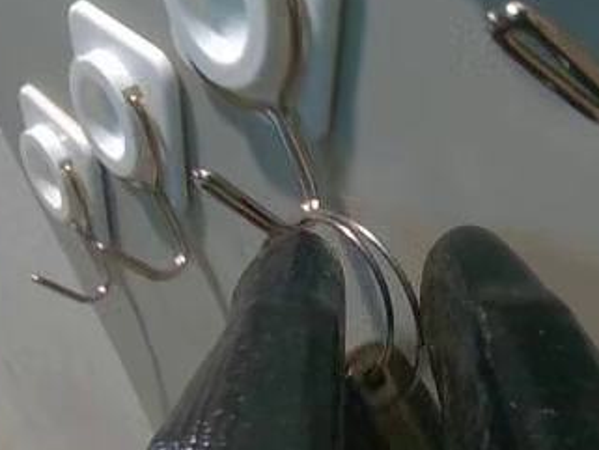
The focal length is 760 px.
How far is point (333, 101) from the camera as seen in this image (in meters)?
0.121

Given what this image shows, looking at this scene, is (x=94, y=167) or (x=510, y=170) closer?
(x=510, y=170)

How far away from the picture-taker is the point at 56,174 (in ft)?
0.717

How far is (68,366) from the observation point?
1.125 ft

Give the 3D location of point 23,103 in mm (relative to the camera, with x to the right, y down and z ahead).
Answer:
(-84, -37, 234)

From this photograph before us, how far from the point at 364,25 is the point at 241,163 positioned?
50 mm

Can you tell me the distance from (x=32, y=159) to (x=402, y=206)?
150 millimetres

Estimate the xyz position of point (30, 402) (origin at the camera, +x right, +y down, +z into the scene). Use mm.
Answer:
(-162, 107, 464)

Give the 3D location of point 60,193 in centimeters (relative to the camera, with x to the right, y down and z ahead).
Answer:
(-6.9, -0.9, 22.2)

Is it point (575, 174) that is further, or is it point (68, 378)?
point (68, 378)

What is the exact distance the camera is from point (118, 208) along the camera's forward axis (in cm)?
21.1

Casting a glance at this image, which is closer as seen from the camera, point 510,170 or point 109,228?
point 510,170

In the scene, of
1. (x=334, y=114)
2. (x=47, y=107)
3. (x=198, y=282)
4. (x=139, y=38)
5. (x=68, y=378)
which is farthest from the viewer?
(x=68, y=378)

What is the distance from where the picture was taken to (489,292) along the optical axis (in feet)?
0.271

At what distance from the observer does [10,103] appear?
0.255 m

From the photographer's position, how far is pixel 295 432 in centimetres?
6.2

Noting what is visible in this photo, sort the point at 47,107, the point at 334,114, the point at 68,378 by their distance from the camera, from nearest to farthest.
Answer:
the point at 334,114 → the point at 47,107 → the point at 68,378

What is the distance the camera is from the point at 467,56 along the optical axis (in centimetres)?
9.7

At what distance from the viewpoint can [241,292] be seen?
3.55 inches

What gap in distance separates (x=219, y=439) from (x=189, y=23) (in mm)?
87

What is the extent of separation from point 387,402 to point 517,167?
35 mm
